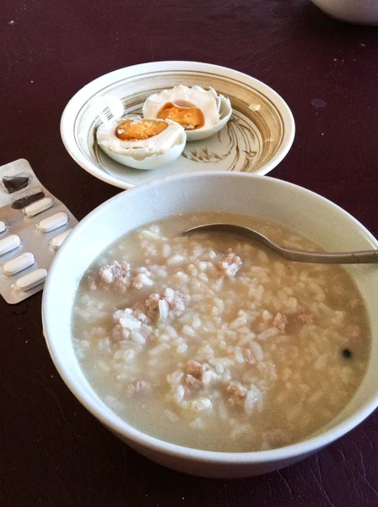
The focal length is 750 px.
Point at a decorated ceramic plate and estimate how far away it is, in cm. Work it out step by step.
Position in the image: (213, 153)
Edge pixels: (62, 119), (294, 124)
Size in pixels = √((294 − 62)² + (124 − 119)²) = 232 px
Physical size ≈ 16.2 cm
Depth = focal length × physical size / size in pixels = 750 × 16.2 / 232 = 52.4 cm
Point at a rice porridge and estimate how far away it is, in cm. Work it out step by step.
Position in the image: (219, 335)
Edge pixels: (75, 308), (366, 363)
Size in pixels = √((366 − 75)² + (363 − 308)²) = 296 px
Physical size ≈ 14.5 cm
Depth = focal length × physical size / size in pixels = 750 × 14.5 / 296 = 36.7 cm
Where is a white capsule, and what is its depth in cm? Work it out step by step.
Position in the image: (31, 280)
Edge pixels: (18, 287), (46, 271)
Size in pixels = √((46 − 18)² + (287 − 271)²) = 32 px
Physical size ≈ 1.8 cm
Depth = focal length × physical size / size in pixels = 750 × 1.8 / 32 = 42.2 cm
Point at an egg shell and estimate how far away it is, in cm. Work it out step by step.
Position in the image: (143, 146)
Edge pixels: (97, 143), (183, 148)
Size in pixels = √((183 − 97)² + (148 − 143)²) = 86 px
Physical size ≈ 5.6 cm
Depth = focal length × physical size / size in pixels = 750 × 5.6 / 86 = 48.8 cm
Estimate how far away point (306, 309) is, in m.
0.380
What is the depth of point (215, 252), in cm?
40.4
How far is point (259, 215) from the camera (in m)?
0.408
